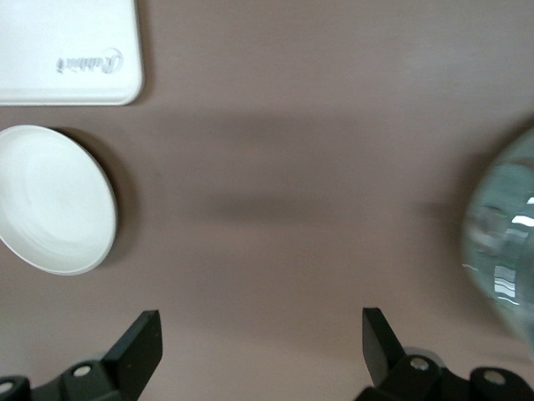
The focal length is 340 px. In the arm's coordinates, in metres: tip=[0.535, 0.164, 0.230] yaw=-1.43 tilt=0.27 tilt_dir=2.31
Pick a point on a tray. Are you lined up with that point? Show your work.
Tray: at (66, 40)
Spot straight below the gripper: (317, 191)
Offset right in the picture ~ -0.287 m
Offset up in the picture ~ 0.168 m
Picture right, in the arm's axes = (cos(yaw), sin(yaw)) = (cos(-1.43), sin(-1.43)) = (0.140, -0.990)
Picture up, in the arm's axes = (-sin(yaw), cos(yaw)) = (0.990, 0.140)
Move = offset right * picture right + offset up * picture up = -0.287 * (0.140, -0.990) + 0.168 * (0.990, 0.140) = (0.126, 0.308) m
New position = tip + move = (0.535, 0.164) + (0.126, 0.308) = (0.661, 0.472) m
Length of the move = sqrt(0.126**2 + 0.308**2) = 0.333 m
Lined up (within 0.02 m)? 0.333 >= 0.02, so no
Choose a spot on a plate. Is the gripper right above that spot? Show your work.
Plate: at (56, 200)
Spot straight below the gripper: (317, 191)
Offset right in the picture ~ -0.350 m
Offset up in the picture ~ -0.028 m
Picture right, in the arm's axes = (cos(yaw), sin(yaw)) = (cos(-1.43), sin(-1.43)) = (0.140, -0.990)
Picture up, in the arm's axes = (-sin(yaw), cos(yaw)) = (0.990, 0.140)
Move = offset right * picture right + offset up * picture up = -0.350 * (0.140, -0.990) + (-0.028) * (0.990, 0.140) = (-0.077, 0.343) m
New position = tip + move = (0.535, 0.164) + (-0.077, 0.343) = (0.458, 0.507) m
Length of the move = sqrt((-0.077)**2 + 0.343**2) = 0.352 m
Lined up (within 0.02 m)? 0.352 >= 0.02, so no
